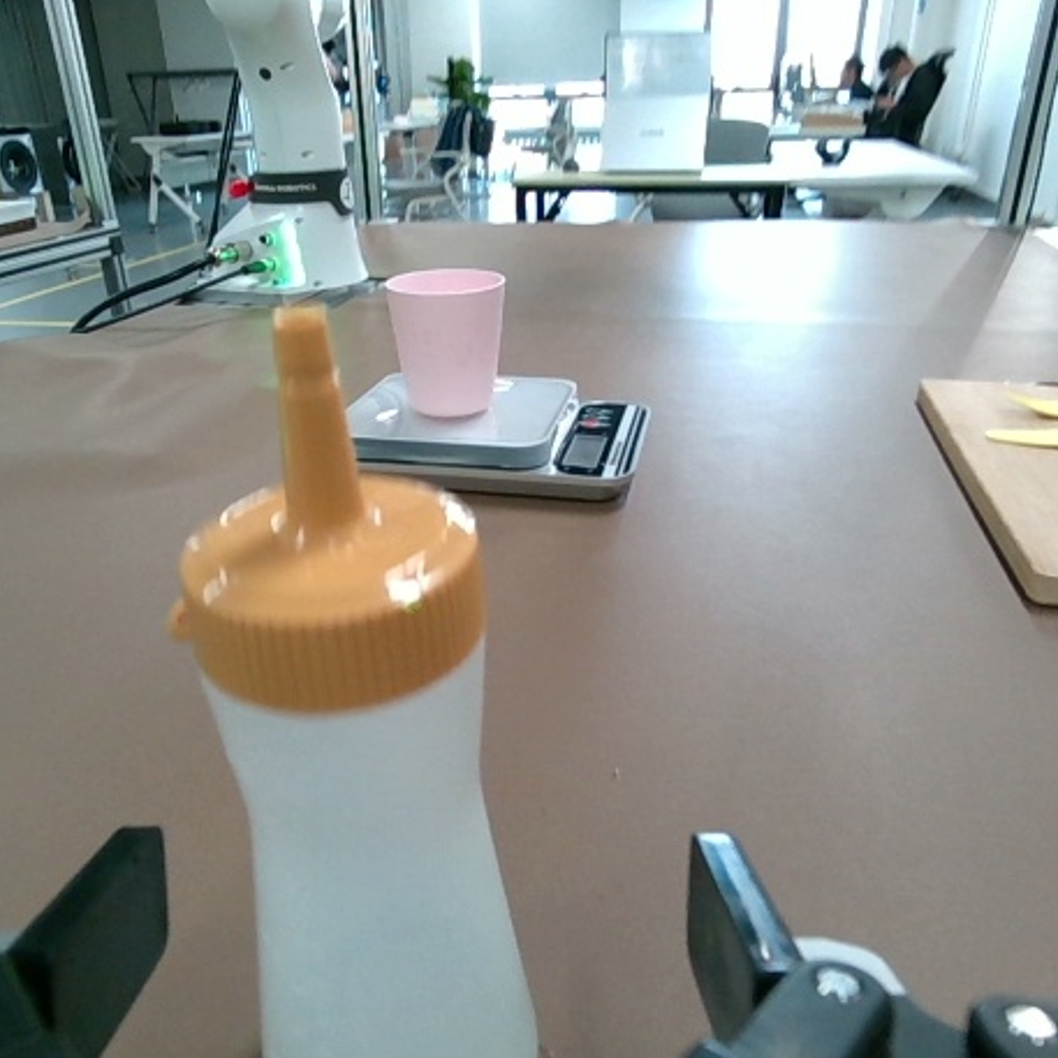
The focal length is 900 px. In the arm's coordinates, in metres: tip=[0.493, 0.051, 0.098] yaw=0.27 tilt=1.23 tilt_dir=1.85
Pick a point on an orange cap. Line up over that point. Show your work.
Orange cap: pixel (332, 591)
Spot straight below the gripper: (435, 851)
Error right in the image: about -0.012 m
Error up in the image: about -0.001 m
Image right, in the arm's axes = (cos(yaw), sin(yaw)) = (cos(0.27), sin(0.27)) = (0.964, 0.267)
Image up, in the arm's axes = (-sin(yaw), cos(yaw)) = (-0.267, 0.964)
Move = error right * image right + error up * image up = -0.012 * (0.964, 0.267) + (-0.001) * (-0.267, 0.964) = (-0.011, -0.004) m
Target = tip + move = (0.493, 0.051) + (-0.011, -0.004) = (0.482, 0.047) m
Length of the move = sqrt((-0.011)^2 + (-0.004)^2) = 0.012 m
Lined up before moving (within 0.02 m)? 0.012 < 0.02, so yes
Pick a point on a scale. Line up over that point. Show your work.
Scale: pixel (542, 441)
Spot straight below the gripper: (435, 851)
Error right in the image: about 0.043 m
Error up in the image: about 0.395 m
Image right, in the arm's axes = (cos(yaw), sin(yaw)) = (cos(0.27), sin(0.27)) = (0.964, 0.267)
Image up, in the arm's axes = (-sin(yaw), cos(yaw)) = (-0.267, 0.964)
Move = error right * image right + error up * image up = 0.043 * (0.964, 0.267) + 0.395 * (-0.267, 0.964) = (-0.064, 0.392) m
Target = tip + move = (0.493, 0.051) + (-0.064, 0.392) = (0.429, 0.443) m
Length of the move = sqrt((-0.064)^2 + 0.392^2) = 0.397 m
Lined up before moving (within 0.02 m)? 0.397 >= 0.02, so no
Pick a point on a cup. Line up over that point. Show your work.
Cup: pixel (445, 311)
Spot straight below the gripper: (435, 851)
Error right in the image: about -0.012 m
Error up in the image: about 0.422 m
Image right, in the arm's axes = (cos(yaw), sin(yaw)) = (cos(0.27), sin(0.27)) = (0.964, 0.267)
Image up, in the arm's axes = (-sin(yaw), cos(yaw)) = (-0.267, 0.964)
Move = error right * image right + error up * image up = -0.012 * (0.964, 0.267) + 0.422 * (-0.267, 0.964) = (-0.124, 0.404) m
Target = tip + move = (0.493, 0.051) + (-0.124, 0.404) = (0.369, 0.455) m
Length of the move = sqrt((-0.124)^2 + 0.404^2) = 0.423 m
Lined up before moving (within 0.02 m)? 0.423 >= 0.02, so no
